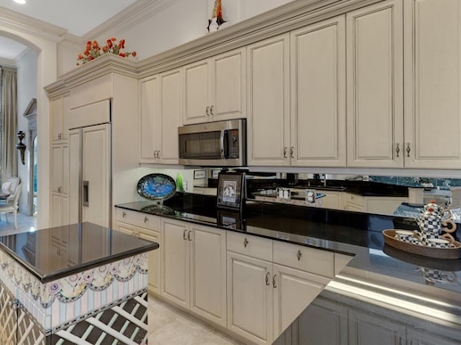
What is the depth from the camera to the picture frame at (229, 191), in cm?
272.7
